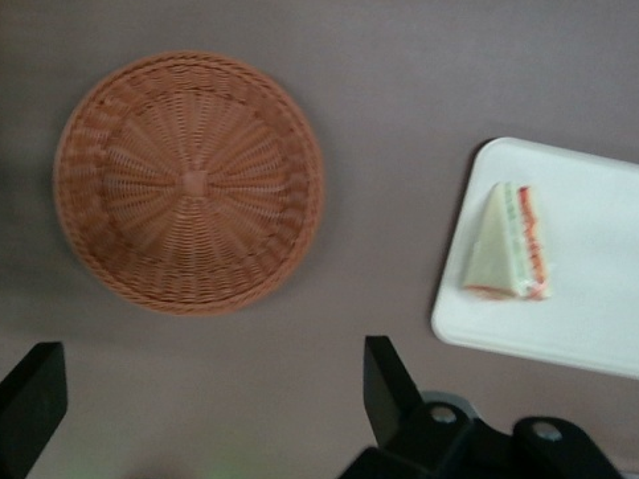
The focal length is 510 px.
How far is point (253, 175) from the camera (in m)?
0.603
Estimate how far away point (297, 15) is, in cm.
58.9
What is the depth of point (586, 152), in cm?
62.2
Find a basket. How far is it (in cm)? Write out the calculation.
Position in the image: (188, 166)
Endpoints: (54, 183), (322, 183)
Span in pixels = 322 - 54 = 268 px
Actual span ~ 29.0 cm
Distance from the camera = focal length * actual span / span in pixels = 510 * 29.0 / 268 = 55.2 cm
